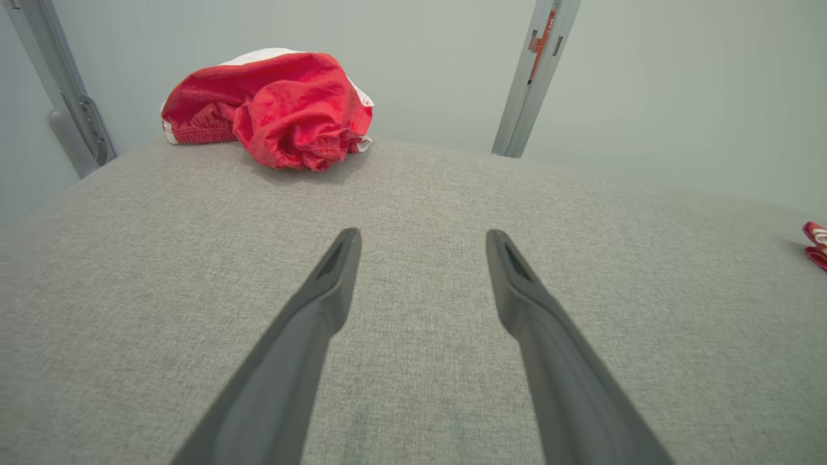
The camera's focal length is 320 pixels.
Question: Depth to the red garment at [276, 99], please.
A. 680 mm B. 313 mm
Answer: B

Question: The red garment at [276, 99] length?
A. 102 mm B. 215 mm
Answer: B

